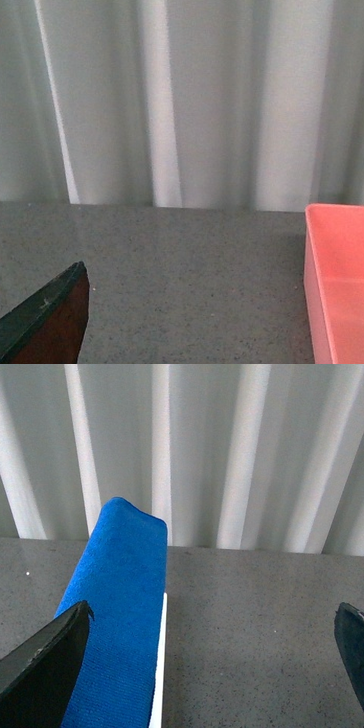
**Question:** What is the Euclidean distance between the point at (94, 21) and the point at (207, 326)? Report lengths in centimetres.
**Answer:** From the point at (94, 21) to the point at (207, 326) it is 41.3 cm.

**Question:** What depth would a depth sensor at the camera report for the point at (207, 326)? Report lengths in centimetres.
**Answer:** The point at (207, 326) is at a depth of 46.2 cm.

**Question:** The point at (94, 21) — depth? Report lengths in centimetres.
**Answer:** The camera sees the point at (94, 21) at a depth of 56.4 cm.

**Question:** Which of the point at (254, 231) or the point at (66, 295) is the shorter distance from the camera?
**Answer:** When the point at (254, 231) and the point at (66, 295) are compared by distance to the camera, the closer is the point at (66, 295).

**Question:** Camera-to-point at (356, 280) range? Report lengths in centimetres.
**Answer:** Along the camera's viewing axis, the point at (356, 280) is 50.5 cm out.

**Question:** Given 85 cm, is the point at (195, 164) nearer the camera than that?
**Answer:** yes

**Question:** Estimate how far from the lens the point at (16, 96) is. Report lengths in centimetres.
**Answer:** The point at (16, 96) has a depth from the camera of 65.5 cm.

